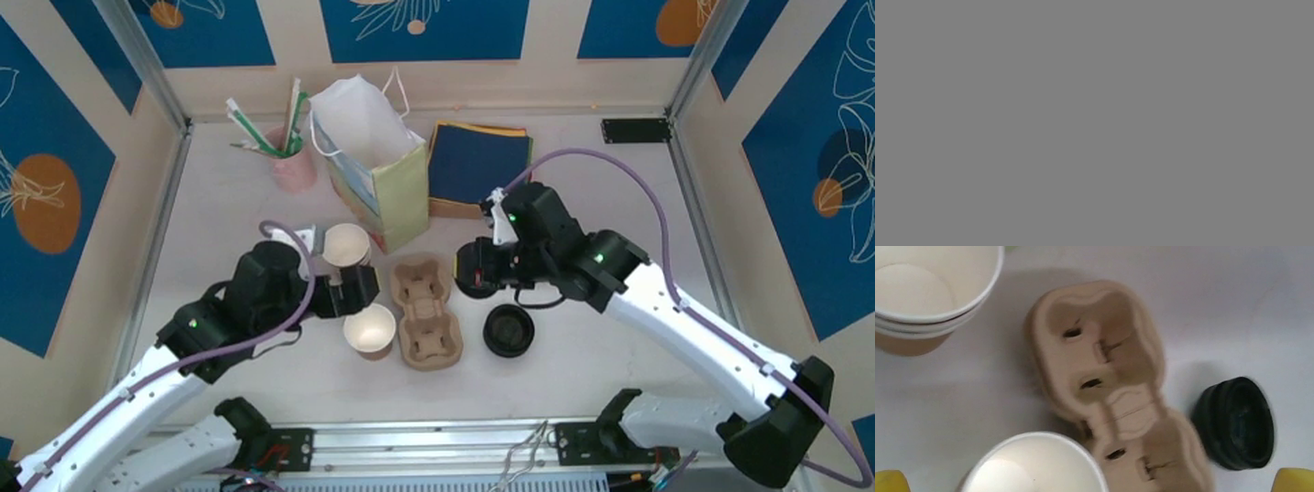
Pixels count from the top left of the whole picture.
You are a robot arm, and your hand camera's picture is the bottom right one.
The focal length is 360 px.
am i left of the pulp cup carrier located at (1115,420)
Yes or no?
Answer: Yes.
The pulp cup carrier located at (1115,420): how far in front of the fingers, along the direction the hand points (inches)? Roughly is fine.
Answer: 6 in.
